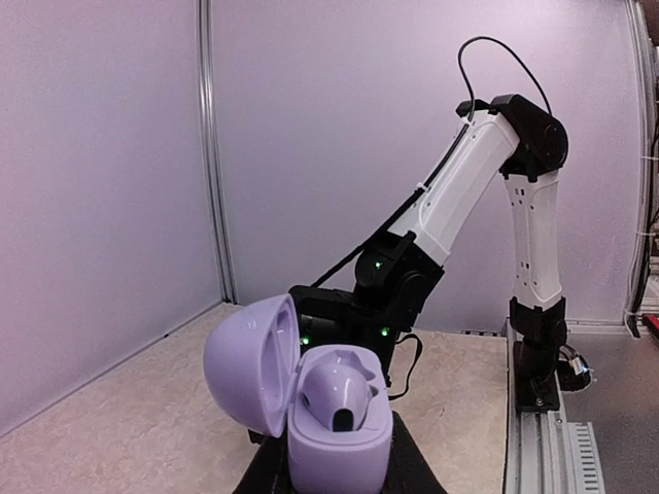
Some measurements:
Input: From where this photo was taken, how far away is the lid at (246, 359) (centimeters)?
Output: Approximately 6 cm
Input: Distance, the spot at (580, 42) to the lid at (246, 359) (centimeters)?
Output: Approximately 80 cm
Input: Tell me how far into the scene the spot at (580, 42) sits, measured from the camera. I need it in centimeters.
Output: Approximately 51 cm
